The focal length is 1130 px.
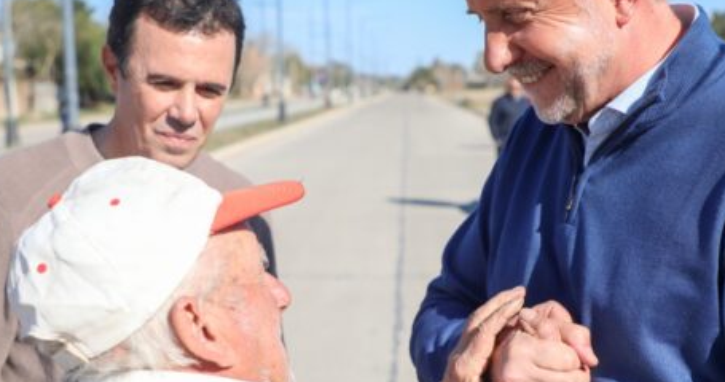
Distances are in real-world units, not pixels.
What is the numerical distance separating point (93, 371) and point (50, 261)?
176 mm

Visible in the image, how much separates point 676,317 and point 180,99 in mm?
1309

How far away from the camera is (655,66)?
1.91m

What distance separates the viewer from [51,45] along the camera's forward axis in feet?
223

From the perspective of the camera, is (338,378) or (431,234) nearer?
(338,378)

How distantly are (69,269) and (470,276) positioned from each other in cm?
103

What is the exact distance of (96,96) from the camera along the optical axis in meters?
73.9

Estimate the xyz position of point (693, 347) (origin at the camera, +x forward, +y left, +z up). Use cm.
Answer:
(174, -51, -24)

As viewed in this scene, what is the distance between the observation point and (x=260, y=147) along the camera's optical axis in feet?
94.6

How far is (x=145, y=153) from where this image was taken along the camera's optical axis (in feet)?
8.64

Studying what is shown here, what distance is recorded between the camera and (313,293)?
9.48 meters

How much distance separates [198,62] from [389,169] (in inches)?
766

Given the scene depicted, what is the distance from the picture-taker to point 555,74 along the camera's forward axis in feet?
6.39

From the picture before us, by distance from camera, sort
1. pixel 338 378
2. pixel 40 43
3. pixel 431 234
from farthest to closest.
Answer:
pixel 40 43 > pixel 431 234 > pixel 338 378

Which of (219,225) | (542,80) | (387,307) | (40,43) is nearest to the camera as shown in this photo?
(219,225)

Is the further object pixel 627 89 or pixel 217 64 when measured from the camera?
pixel 217 64

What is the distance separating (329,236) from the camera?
12.7m

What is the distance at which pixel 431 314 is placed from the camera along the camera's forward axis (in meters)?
2.33

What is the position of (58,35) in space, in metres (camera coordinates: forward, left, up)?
(68.44, 18.33, 9.36)

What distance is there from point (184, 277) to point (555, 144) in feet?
2.82

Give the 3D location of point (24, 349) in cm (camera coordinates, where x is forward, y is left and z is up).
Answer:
(237, 71, -33)

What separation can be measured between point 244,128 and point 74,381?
34784 millimetres

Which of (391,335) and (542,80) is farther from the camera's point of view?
(391,335)
